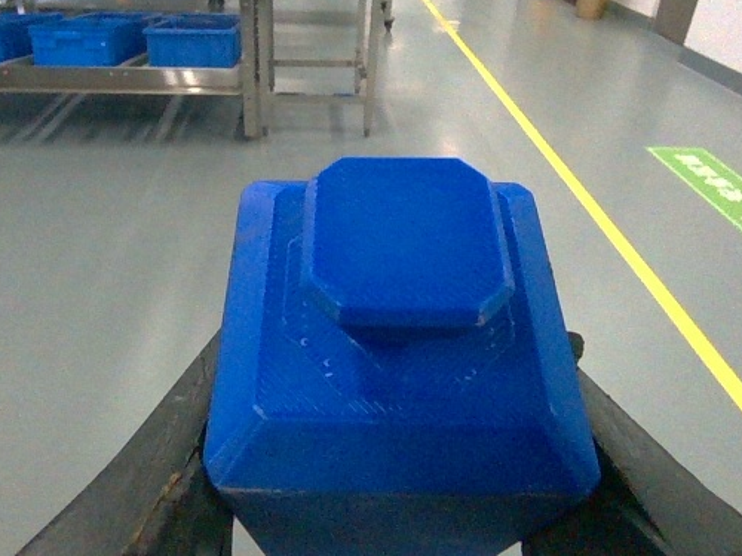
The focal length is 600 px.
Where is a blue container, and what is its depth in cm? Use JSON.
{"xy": [399, 415], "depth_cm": 6.3}
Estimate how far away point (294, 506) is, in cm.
6.8
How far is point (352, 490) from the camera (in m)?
0.066
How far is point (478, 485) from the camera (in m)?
0.065
